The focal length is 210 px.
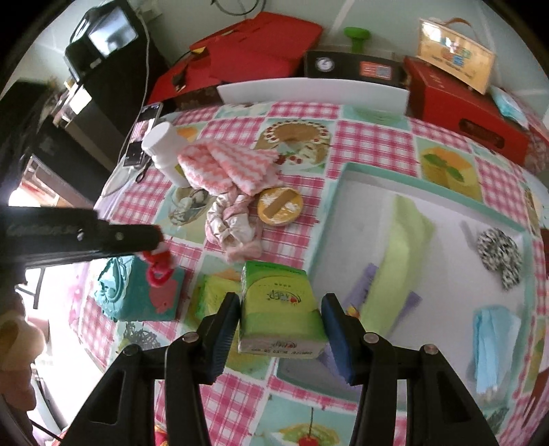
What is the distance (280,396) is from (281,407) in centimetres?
1.3

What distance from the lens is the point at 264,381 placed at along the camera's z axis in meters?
0.18

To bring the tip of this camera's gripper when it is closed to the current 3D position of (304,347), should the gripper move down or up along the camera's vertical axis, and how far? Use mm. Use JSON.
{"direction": "down", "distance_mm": 21}

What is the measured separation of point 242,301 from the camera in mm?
117

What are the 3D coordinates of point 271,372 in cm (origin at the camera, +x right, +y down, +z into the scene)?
(-0.6, 12.8, 17.9)

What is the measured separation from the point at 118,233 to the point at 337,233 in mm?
195

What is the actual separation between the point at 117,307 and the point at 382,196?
30.2 centimetres

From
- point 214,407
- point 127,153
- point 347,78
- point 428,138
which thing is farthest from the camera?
point 127,153

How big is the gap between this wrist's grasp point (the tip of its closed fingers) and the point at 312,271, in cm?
6.5

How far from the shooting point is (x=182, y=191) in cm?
30.2

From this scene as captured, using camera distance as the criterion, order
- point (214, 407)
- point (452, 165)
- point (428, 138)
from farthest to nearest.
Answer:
point (428, 138)
point (452, 165)
point (214, 407)

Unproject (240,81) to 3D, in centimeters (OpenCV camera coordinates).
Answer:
(-8.4, -35.2, 35.9)

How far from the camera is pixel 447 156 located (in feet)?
0.73

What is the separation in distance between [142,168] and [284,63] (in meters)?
0.35

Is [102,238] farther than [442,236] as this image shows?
No

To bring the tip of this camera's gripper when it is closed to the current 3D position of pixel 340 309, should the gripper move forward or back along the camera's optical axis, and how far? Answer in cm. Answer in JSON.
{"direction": "back", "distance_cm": 2.9}

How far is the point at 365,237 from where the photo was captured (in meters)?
0.21

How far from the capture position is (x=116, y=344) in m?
0.22

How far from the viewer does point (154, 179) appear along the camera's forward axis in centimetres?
33.1

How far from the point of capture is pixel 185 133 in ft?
1.18

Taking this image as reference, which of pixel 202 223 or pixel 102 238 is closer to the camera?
pixel 102 238

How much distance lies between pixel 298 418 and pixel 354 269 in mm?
162

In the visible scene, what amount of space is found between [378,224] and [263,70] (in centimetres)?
37.1

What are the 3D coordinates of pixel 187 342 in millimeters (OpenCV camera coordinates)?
(-37, 41, 73)

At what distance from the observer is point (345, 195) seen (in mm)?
229

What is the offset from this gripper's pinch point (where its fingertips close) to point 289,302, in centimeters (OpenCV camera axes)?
(0.5, -0.2, -1.2)

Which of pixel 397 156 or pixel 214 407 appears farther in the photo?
pixel 397 156
